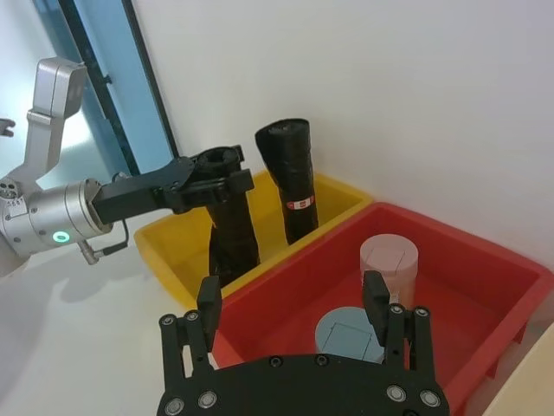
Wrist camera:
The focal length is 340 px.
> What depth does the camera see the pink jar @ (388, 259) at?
28.7 cm.
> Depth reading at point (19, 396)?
33.6 cm.
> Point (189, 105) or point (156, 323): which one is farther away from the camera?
Point (189, 105).
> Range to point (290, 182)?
37.7 cm.
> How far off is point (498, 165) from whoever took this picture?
27.7 cm.
